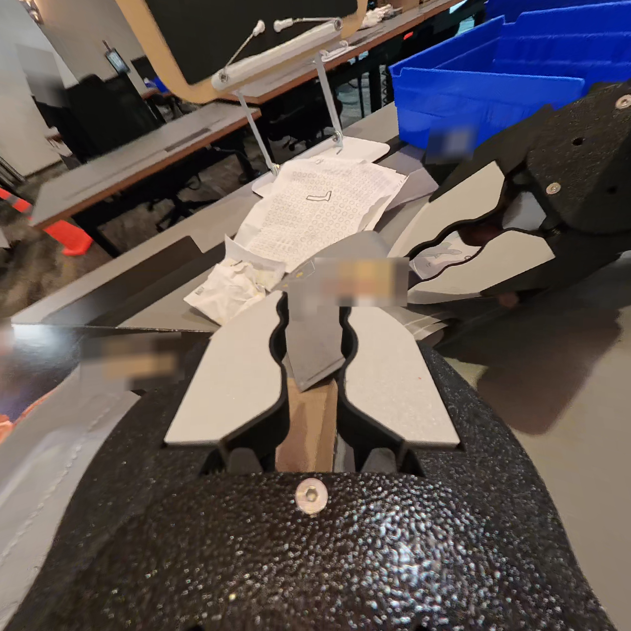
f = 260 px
Depth check: which is nearer the camera, the point at x=195, y=258 or the point at x=227, y=261?
The point at x=227, y=261
camera to the point at x=157, y=194 distance pls
Report lengths in m.
1.480 m
From this vantage point, how far off is the point at x=189, y=248 (m)?
0.424 m
Looking at this photo, what's the depth of the point at x=99, y=191 (m)?
1.218 m
Depth estimate for the point at x=525, y=313, please. Report lengths in m.
0.218 m
